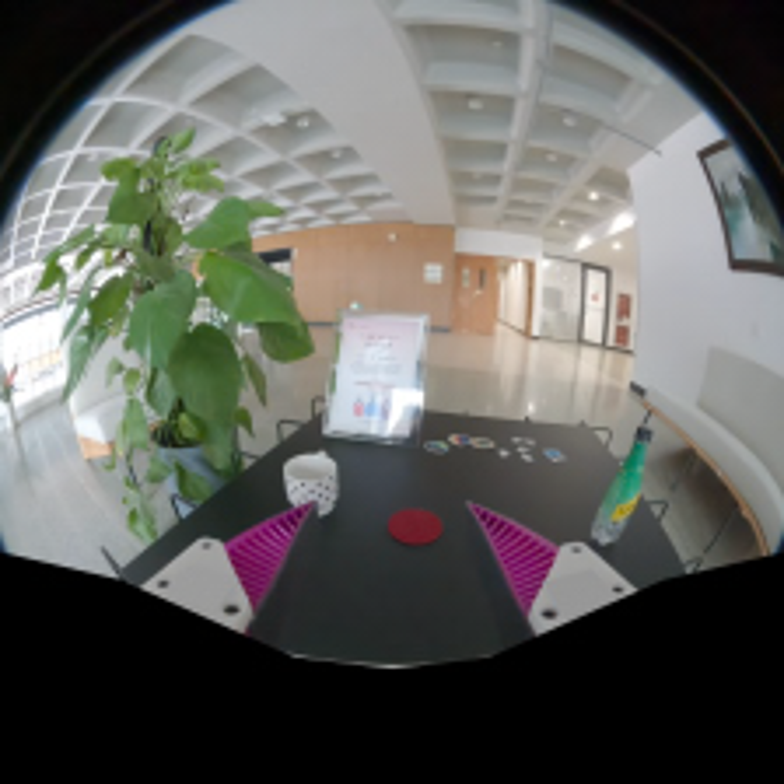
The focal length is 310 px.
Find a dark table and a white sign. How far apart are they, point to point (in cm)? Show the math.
Dark table: pixel (386, 596), depth: about 32.3 cm
White sign: pixel (379, 369), depth: about 76.6 cm
Gap in the image plane: about 31.5 cm
Depth gap = 76.6 - 32.3 = 44.3 cm
Distance = sqrt(gap in the image plane^2 + depth gap^2) = sqrt(31.5^2 + 44.3^2) = 54.4 cm
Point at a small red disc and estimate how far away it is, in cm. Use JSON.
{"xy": [418, 530], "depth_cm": 45.1}
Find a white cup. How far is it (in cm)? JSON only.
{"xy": [313, 481], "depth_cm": 44.2}
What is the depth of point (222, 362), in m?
0.60
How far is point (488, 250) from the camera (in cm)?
692.9
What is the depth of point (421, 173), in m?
3.77
